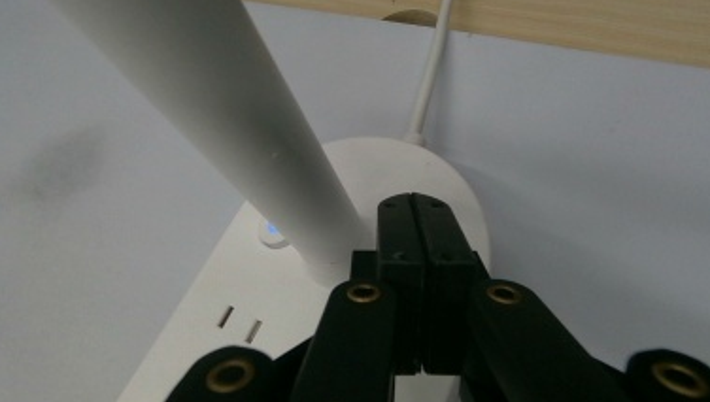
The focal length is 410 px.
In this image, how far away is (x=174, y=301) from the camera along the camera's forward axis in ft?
0.615

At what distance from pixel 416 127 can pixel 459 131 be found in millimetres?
23

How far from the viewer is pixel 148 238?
0.209m

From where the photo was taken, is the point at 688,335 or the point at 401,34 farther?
the point at 401,34

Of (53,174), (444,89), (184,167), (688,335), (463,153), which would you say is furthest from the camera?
(53,174)

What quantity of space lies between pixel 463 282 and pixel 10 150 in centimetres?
32.8

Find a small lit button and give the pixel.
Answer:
(270,233)

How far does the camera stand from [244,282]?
14.9 cm

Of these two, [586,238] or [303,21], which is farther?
[303,21]

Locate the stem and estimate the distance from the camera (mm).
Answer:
[280,182], 90 mm

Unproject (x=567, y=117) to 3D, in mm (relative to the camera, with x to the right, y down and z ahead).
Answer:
(94, -37, 177)

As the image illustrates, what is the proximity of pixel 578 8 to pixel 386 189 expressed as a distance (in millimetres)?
160

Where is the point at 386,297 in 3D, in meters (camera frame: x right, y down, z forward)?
(0.005, 0.016, 0.069)

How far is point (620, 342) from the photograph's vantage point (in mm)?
133

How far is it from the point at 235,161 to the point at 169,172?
0.544 ft

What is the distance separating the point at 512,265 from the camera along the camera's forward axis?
0.155 metres

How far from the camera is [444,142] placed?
0.190m

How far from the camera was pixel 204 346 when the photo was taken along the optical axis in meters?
0.141

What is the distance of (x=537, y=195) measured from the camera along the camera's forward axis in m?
0.165
